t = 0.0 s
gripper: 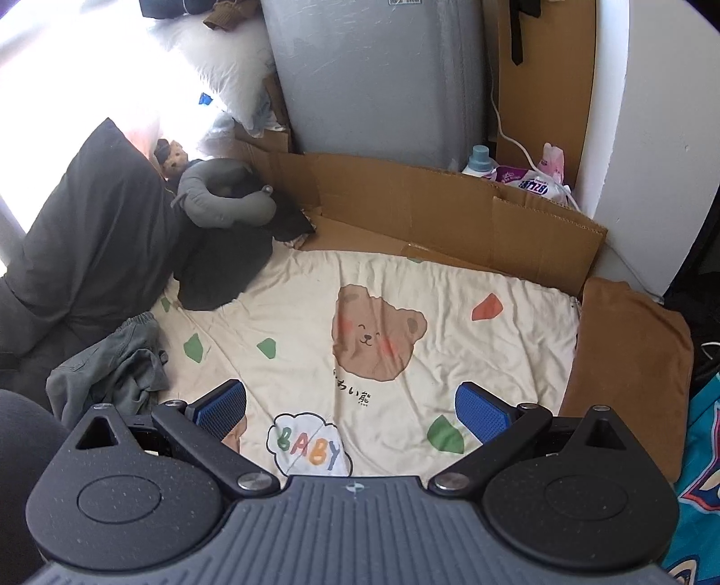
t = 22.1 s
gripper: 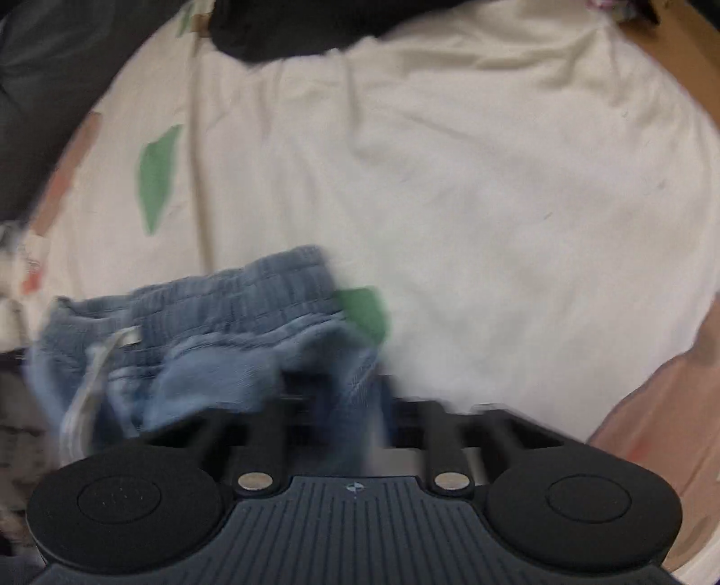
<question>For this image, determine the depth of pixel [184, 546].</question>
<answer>about 0.036 meters</answer>
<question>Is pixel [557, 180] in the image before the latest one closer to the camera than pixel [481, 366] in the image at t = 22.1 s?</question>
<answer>no</answer>
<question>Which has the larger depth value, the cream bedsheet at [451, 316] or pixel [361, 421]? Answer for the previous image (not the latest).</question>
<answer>the cream bedsheet at [451, 316]</answer>
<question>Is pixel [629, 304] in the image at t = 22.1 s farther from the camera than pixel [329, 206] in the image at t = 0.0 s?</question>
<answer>no</answer>
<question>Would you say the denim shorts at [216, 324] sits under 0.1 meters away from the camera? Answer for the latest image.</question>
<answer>no</answer>
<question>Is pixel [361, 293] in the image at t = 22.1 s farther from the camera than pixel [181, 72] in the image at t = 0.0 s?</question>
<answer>no</answer>
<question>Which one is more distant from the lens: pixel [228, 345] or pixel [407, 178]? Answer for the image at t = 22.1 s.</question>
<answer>pixel [407, 178]</answer>
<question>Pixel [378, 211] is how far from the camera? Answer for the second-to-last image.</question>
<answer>about 0.844 meters</answer>
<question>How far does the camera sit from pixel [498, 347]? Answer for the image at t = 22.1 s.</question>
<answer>about 0.163 meters</answer>
